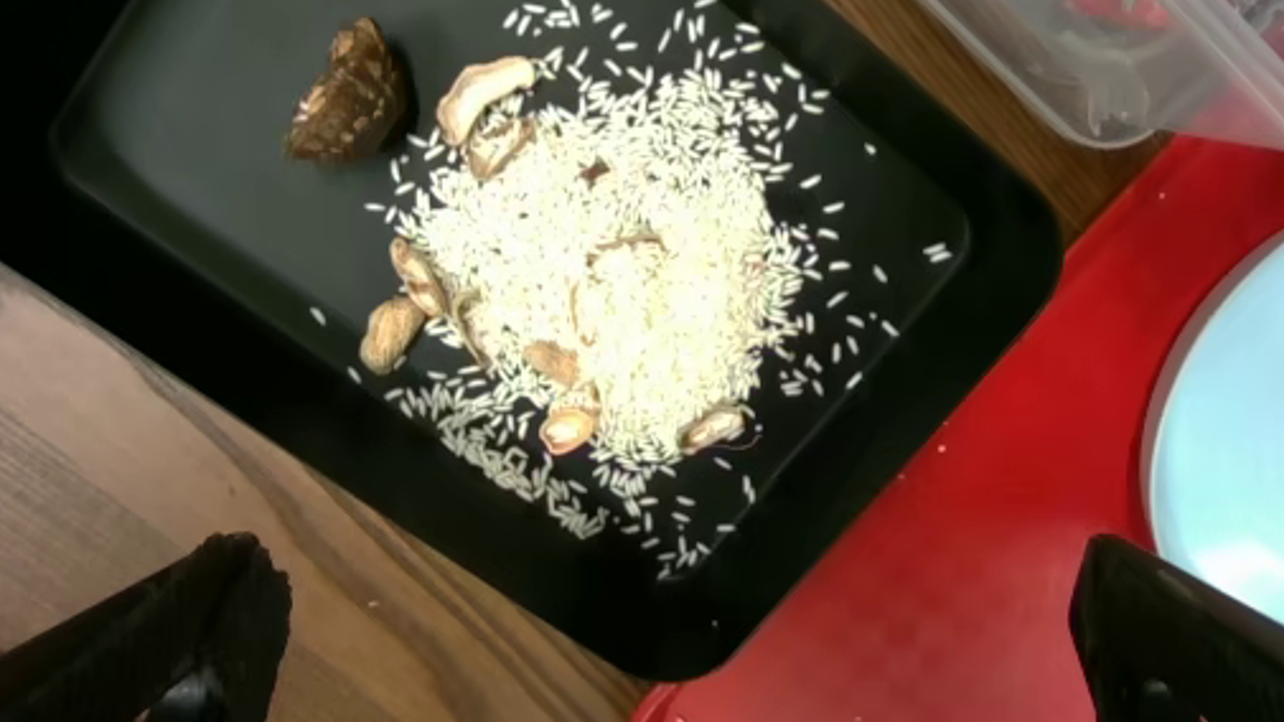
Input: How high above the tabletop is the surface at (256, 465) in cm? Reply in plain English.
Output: Its height is 0.0 cm.
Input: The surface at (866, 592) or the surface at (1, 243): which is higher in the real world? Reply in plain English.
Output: The surface at (1, 243) is higher.
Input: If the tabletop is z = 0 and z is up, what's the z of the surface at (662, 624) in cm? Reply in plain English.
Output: Its height is 1.7 cm.
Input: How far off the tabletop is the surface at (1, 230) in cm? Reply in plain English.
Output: Its height is 2.4 cm.
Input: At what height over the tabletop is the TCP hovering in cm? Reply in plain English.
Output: The drop is 17.4 cm.
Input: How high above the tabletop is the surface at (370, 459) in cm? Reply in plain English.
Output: Its height is 1.9 cm.
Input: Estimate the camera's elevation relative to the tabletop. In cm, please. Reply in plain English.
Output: It's 25.9 cm up.
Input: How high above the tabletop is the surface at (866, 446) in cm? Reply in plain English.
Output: It's 2.0 cm up.
